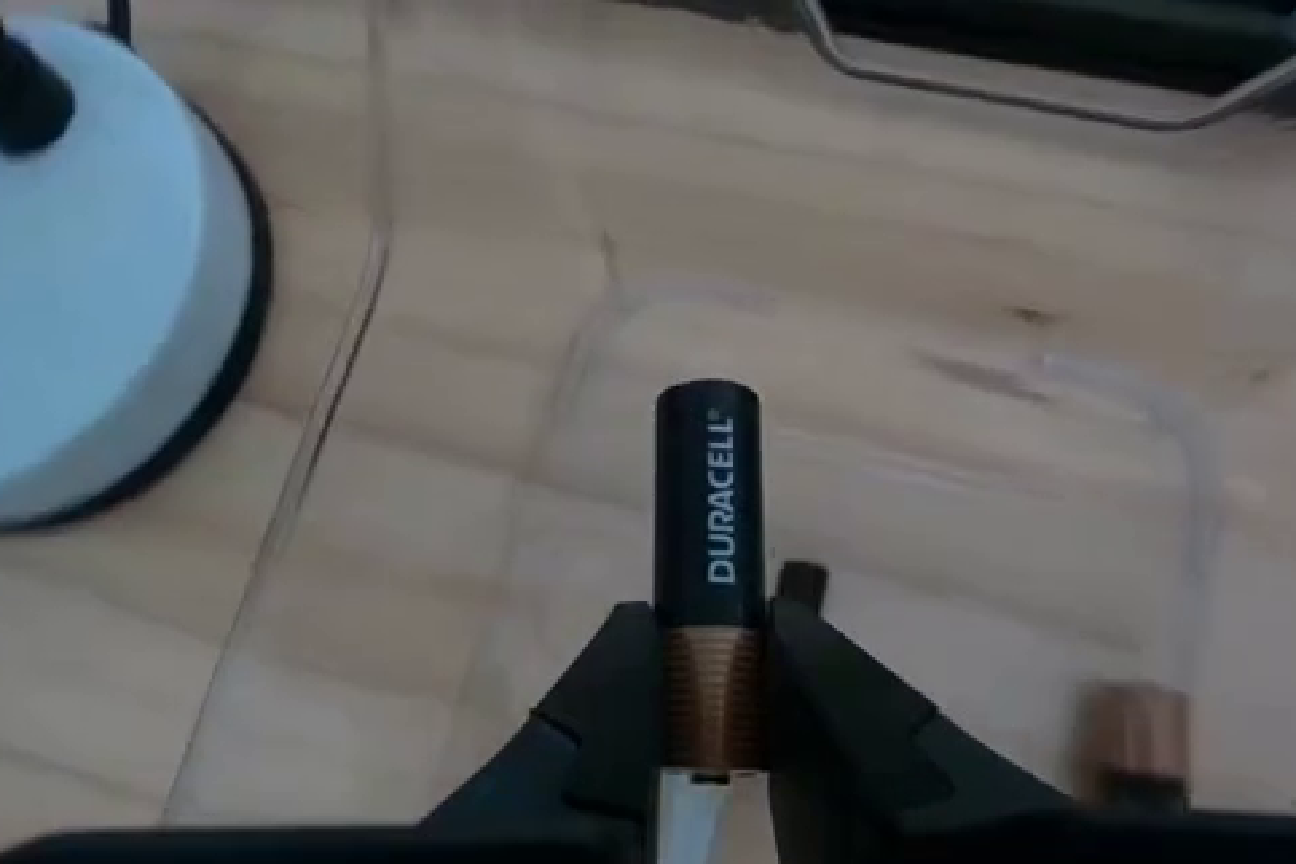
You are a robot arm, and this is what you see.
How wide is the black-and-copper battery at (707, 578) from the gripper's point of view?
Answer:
13 mm
